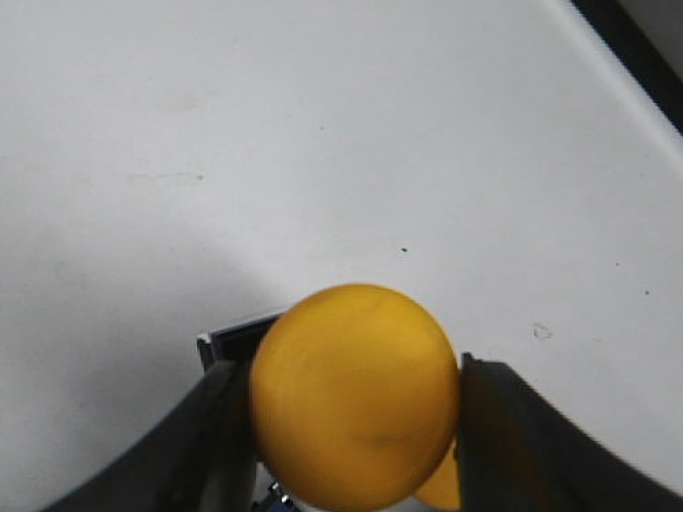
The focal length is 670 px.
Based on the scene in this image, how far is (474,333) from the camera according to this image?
264 mm

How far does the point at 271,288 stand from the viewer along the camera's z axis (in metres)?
0.24

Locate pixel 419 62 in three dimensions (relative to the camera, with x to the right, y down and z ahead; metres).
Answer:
(0.031, -0.076, 0.263)

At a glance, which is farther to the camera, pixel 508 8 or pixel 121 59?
pixel 508 8

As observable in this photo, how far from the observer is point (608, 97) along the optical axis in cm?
28.9

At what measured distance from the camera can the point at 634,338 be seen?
28.7cm

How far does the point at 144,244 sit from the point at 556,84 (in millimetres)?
179

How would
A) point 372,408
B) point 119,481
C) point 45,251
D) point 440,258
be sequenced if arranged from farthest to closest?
point 440,258 > point 45,251 > point 372,408 > point 119,481

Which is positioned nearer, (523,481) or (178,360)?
(523,481)

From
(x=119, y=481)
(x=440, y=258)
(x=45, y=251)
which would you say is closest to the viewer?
(x=119, y=481)

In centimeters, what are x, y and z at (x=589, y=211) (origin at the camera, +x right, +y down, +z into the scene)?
(10.5, -1.9, 28.3)

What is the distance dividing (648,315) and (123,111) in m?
0.23

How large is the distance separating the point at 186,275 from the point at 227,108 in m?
0.06

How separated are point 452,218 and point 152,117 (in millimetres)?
118

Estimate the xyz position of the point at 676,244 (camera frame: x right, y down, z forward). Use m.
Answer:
(0.149, -0.005, 0.297)

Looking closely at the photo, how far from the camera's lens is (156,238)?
0.754 ft

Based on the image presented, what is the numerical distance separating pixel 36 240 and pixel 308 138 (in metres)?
0.10

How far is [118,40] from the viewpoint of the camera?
0.753 ft

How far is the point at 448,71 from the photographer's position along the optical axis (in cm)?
26.7

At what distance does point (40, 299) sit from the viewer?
0.22 meters

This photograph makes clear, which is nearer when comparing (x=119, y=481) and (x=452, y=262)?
(x=119, y=481)

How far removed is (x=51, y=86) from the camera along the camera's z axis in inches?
8.75

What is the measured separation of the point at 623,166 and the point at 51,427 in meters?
0.24
